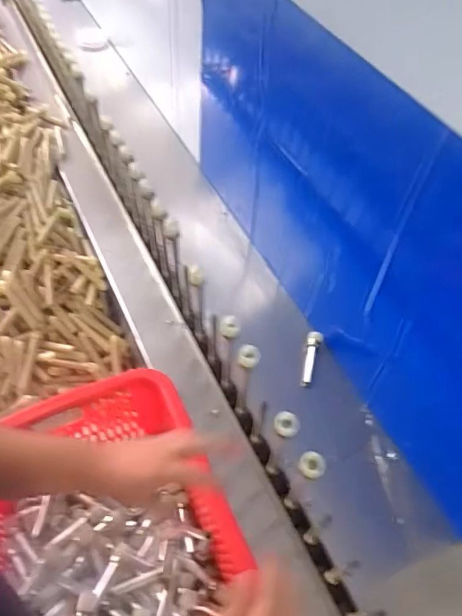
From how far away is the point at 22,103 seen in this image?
3.557 feet

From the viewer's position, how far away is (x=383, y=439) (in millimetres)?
737

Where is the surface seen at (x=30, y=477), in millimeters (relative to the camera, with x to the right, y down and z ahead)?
(-198, 167, 467)

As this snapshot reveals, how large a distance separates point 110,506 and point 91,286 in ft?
1.289

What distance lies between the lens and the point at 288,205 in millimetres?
1133

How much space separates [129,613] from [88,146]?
90.7 cm

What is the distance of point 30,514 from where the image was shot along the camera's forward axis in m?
0.732

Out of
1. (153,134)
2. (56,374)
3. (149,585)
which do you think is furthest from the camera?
(153,134)

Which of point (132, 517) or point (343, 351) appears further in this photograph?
point (343, 351)

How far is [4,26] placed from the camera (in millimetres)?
1379

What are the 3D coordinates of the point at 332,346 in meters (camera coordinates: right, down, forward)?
(0.184, 0.069, 0.860)

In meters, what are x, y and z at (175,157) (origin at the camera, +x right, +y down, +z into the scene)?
(-0.148, -0.398, 1.254)

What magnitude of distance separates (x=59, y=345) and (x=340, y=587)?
0.590 metres

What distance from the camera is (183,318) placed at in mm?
845

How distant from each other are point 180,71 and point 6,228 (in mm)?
872

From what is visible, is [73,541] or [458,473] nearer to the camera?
[73,541]

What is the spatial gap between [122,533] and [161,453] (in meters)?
0.321

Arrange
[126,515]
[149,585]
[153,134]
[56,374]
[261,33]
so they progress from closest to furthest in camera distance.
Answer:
[149,585] → [126,515] → [56,374] → [261,33] → [153,134]

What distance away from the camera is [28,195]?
36.53 inches

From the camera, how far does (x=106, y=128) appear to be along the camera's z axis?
0.845m

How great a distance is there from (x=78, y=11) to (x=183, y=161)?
576 millimetres

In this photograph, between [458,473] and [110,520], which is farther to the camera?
[458,473]

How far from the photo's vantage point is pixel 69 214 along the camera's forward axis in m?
0.959
